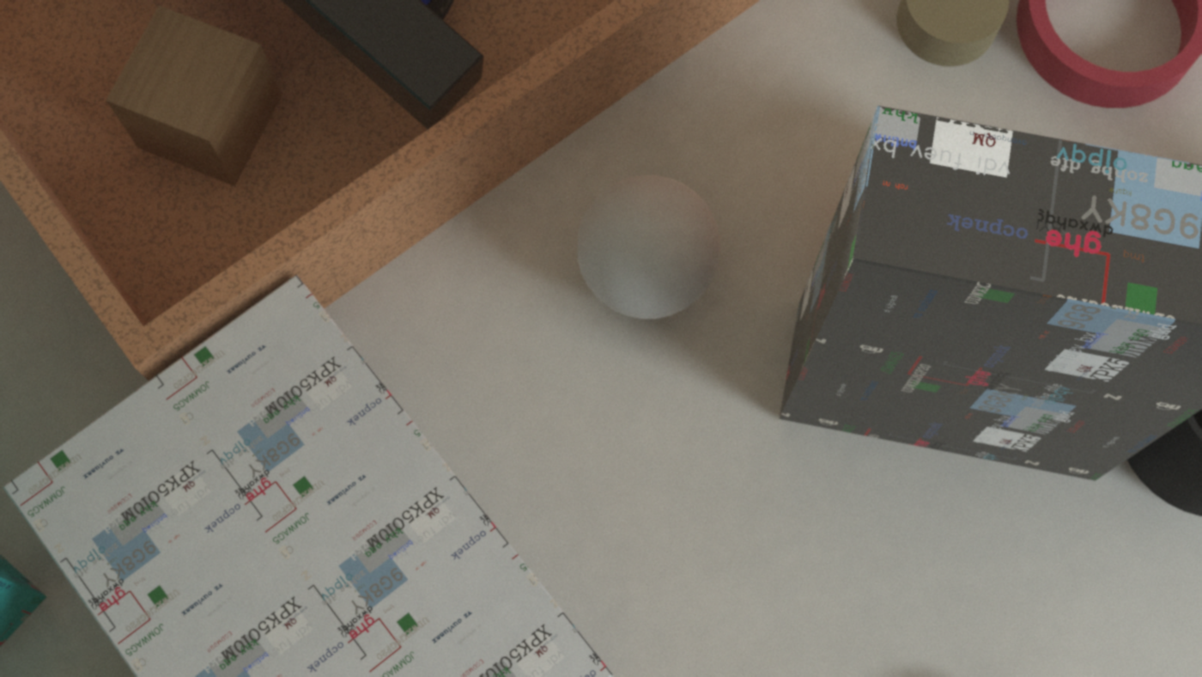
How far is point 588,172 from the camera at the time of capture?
772 mm

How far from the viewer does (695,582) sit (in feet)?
2.336

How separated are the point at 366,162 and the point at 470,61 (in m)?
0.090

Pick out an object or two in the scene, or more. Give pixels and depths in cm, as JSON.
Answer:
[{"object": "box", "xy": [1004, 297], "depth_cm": 53.2}]

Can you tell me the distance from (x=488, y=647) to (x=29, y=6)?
1.361 feet

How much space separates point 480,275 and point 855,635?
0.803 feet

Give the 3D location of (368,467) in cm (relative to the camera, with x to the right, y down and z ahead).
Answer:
(-9.8, 5.5, 65.9)

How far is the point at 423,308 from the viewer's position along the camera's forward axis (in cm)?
75.0

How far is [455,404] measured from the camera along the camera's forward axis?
2.416 feet

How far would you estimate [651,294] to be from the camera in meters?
0.701

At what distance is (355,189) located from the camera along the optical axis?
688mm

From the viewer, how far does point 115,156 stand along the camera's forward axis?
77.0 centimetres

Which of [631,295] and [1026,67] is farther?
[1026,67]

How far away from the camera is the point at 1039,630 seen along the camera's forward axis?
0.707m

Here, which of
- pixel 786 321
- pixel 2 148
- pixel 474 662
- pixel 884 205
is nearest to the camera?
pixel 884 205

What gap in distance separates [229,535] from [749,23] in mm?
366

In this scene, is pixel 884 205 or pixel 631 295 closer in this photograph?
pixel 884 205

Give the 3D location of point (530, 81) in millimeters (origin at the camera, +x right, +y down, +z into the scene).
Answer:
(-32, -116, 704)
